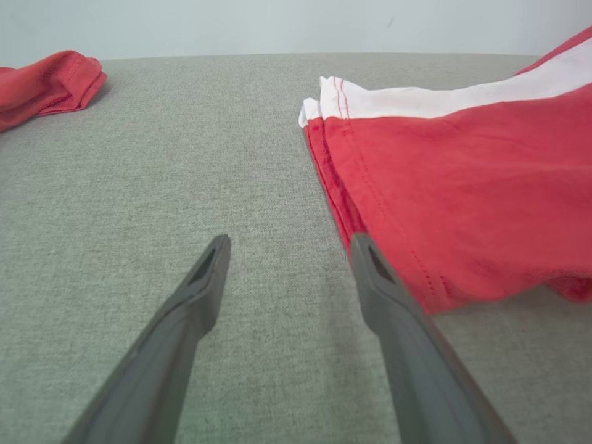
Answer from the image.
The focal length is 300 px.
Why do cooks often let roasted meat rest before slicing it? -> Resting helps the meat hold on to more of its juices when it is cut.
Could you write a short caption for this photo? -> A two-fingered gripper hovers over a grey-green surface with red and white fabric lying on it.
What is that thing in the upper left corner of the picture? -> It is a crumpled piece of red cloth.
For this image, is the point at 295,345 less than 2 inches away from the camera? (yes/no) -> no
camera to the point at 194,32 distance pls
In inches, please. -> approximately 18.9 inches
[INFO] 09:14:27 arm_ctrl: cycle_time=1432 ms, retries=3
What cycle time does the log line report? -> 1432 ms
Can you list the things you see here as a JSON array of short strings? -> ["red cloth with a white band", "red cloth at the upper left", "grey-green fabric-like surface", "two grey gripper fingers", "pale background"]
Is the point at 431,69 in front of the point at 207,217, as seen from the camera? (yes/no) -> no
